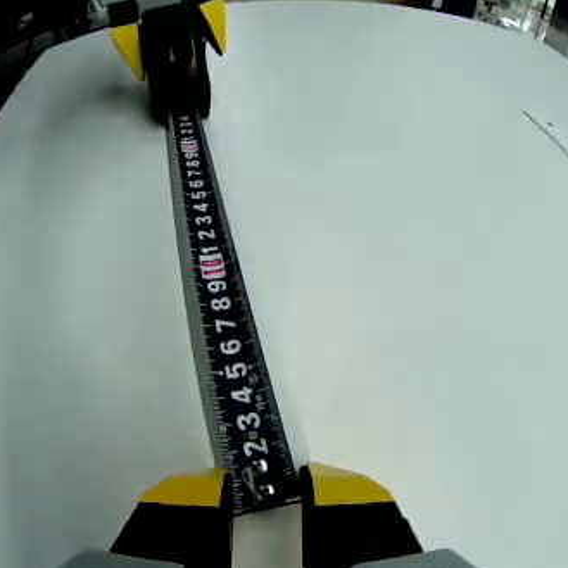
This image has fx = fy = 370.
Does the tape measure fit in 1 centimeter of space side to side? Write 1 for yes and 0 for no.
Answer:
0
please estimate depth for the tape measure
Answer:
13.1 centimeters
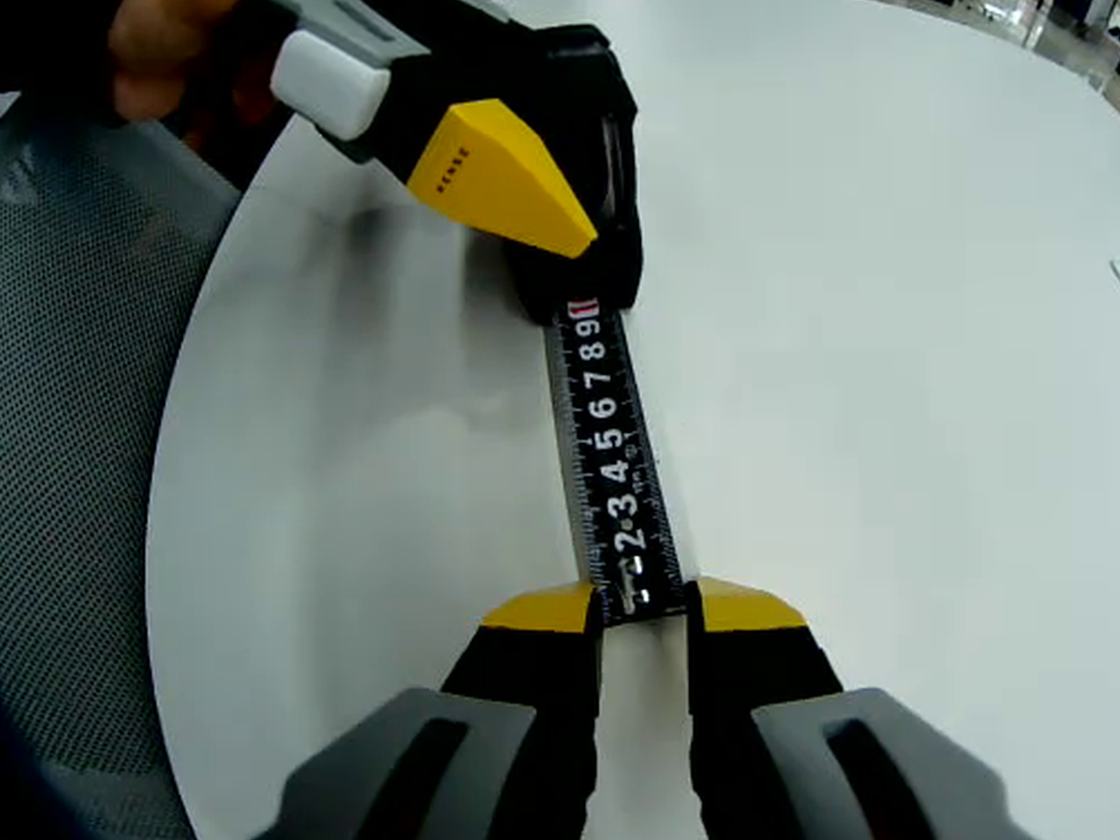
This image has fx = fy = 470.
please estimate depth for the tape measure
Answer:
12.5 centimeters
